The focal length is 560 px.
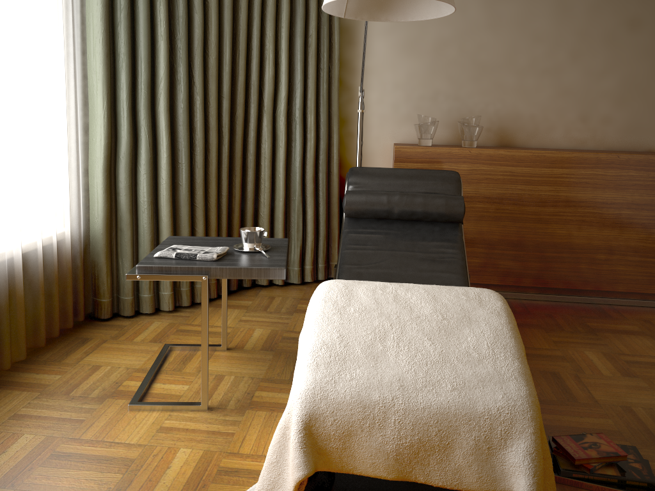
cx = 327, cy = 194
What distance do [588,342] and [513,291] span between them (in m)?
0.70

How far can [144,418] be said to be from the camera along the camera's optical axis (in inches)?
76.3

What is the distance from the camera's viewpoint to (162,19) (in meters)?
2.78

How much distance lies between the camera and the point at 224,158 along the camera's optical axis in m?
3.15

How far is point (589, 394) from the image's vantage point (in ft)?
7.27

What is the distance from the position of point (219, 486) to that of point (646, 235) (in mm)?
2795

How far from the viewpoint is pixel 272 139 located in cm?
335

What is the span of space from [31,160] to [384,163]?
2202mm

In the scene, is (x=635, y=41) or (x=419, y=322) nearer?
(x=419, y=322)

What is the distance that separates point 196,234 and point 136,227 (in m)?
0.32

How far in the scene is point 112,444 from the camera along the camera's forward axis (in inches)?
70.1

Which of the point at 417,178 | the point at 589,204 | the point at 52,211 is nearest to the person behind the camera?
the point at 52,211

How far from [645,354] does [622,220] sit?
909 millimetres

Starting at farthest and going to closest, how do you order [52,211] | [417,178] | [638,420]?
[417,178]
[52,211]
[638,420]

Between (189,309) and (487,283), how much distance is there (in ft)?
5.73

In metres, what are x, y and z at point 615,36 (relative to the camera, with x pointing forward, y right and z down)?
(3.56, 1.82, -1.00)

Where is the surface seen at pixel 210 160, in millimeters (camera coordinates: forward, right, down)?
(3081, -640, -188)

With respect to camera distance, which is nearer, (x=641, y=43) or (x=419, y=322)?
(x=419, y=322)

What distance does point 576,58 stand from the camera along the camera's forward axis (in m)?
3.61

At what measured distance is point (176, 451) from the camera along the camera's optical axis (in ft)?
5.76

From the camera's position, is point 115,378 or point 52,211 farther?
point 52,211

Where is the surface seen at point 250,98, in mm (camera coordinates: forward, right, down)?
(3247, -443, -555)

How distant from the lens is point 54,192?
8.01 feet
